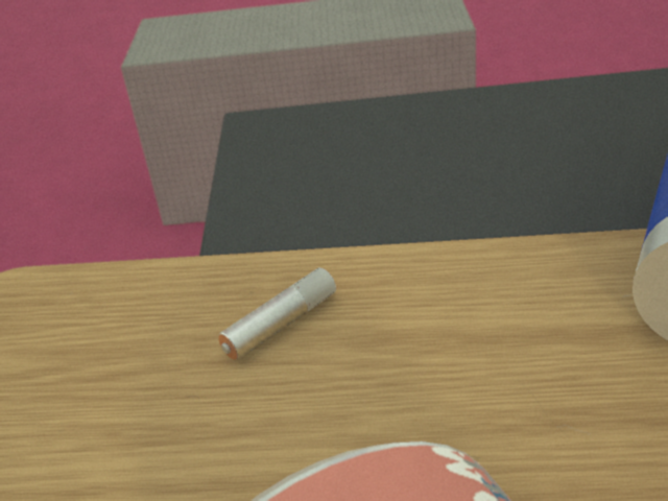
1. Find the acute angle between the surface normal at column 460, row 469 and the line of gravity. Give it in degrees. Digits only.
41
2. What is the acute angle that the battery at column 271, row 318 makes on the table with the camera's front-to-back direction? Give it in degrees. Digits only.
50
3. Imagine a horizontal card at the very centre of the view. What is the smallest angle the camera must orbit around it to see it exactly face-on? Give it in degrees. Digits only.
54
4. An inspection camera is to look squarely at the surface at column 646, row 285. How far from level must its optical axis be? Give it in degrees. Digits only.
0
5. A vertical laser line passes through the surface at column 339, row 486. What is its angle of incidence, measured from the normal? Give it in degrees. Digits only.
1
